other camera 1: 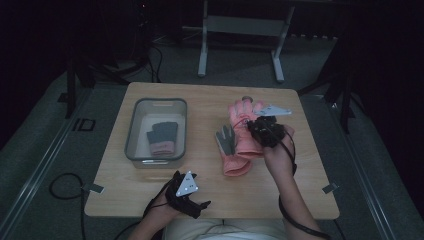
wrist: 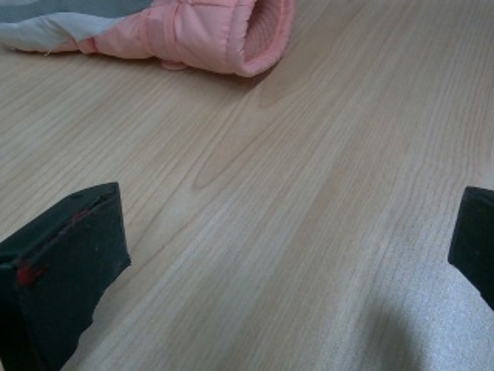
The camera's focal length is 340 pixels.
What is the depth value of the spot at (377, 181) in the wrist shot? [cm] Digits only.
14.1
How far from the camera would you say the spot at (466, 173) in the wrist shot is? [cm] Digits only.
14.1
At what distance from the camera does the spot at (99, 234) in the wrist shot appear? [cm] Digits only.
7.9
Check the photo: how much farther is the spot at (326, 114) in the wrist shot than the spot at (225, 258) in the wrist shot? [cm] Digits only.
4.3
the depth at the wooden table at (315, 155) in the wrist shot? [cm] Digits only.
15.2
